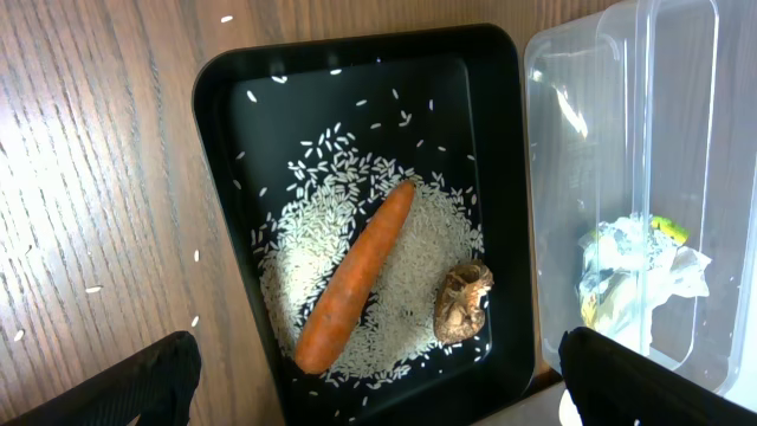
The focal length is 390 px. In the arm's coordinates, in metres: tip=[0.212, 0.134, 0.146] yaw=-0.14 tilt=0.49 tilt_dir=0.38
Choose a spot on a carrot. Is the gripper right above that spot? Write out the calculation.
Carrot: at (332, 321)
Going straight down, the gripper lands at: (271, 219)
Offset right in the picture ≈ 0.030 m
Offset up in the picture ≈ -0.061 m
Picture right, in the arm's axes = (cos(yaw), sin(yaw)) = (cos(-0.14), sin(-0.14)) = (0.990, -0.140)
Picture up, in the arm's axes = (-sin(yaw), cos(yaw)) = (0.140, 0.990)
Move = offset right × picture right + offset up × picture up = 0.030 × (0.990, -0.140) + (-0.061) × (0.140, 0.990) = (0.021, -0.065) m
New position = tip + move = (0.212, 0.134) + (0.021, -0.065) = (0.233, 0.069) m
Length of the move = √(0.021² + (-0.065)²) = 0.068 m
Lined up (within 0.02 m)? 0.068 ≥ 0.02, so no
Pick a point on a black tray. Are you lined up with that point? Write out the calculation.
Black tray: at (451, 65)
Going straight down, the gripper lands at: (271, 219)
Offset right in the picture ≈ 0.122 m
Offset up in the picture ≈ 0.096 m
Picture right, in the arm's axes = (cos(yaw), sin(yaw)) = (cos(-0.14), sin(-0.14)) = (0.990, -0.140)
Picture up, in the arm's axes = (-sin(yaw), cos(yaw)) = (0.140, 0.990)
Move = offset right × picture right + offset up × picture up = 0.122 × (0.990, -0.140) + 0.096 × (0.140, 0.990) = (0.134, 0.078) m
New position = tip + move = (0.212, 0.134) + (0.134, 0.078) = (0.346, 0.212) m
Length of the move = √(0.134² + 0.078²) = 0.155 m
Lined up (within 0.02 m)? 0.155 ≥ 0.02, so no
